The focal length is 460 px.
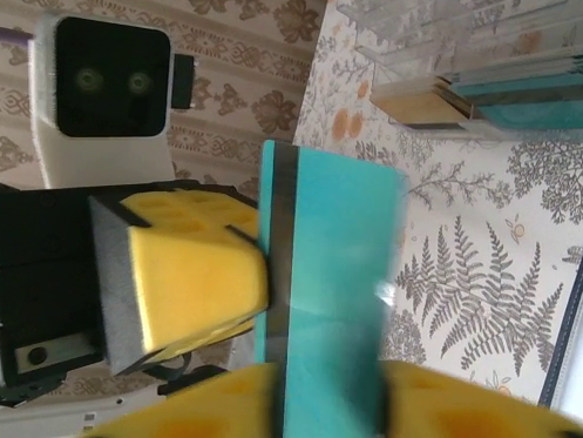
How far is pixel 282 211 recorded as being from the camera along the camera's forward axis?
107 mm

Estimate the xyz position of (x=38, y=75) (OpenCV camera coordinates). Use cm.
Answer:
(-8.6, -4.9, 16.0)

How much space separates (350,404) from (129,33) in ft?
0.48

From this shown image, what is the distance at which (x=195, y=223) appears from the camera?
13.7 centimetres

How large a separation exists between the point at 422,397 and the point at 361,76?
46.9cm

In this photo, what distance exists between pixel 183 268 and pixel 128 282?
0.02m

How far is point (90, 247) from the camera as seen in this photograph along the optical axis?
166 mm

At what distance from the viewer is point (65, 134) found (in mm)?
168

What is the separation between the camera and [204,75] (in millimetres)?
672

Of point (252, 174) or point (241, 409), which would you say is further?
point (252, 174)

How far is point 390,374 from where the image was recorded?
8.5 cm

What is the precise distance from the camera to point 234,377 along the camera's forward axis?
0.08 m

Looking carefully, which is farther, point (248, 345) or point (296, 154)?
point (248, 345)

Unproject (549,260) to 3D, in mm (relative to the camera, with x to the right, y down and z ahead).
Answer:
(147, 23, 250)

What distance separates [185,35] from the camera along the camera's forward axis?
25.53 inches

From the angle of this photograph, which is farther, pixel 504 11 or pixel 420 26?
pixel 420 26

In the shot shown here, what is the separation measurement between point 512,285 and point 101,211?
236 millimetres
